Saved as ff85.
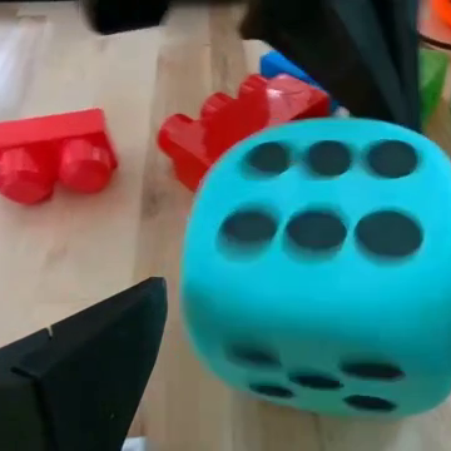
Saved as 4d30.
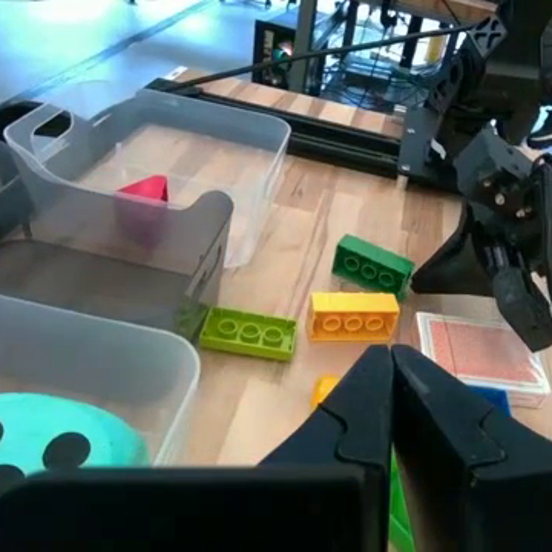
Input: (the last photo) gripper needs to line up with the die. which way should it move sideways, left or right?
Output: Left.
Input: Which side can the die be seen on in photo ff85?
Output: Right.
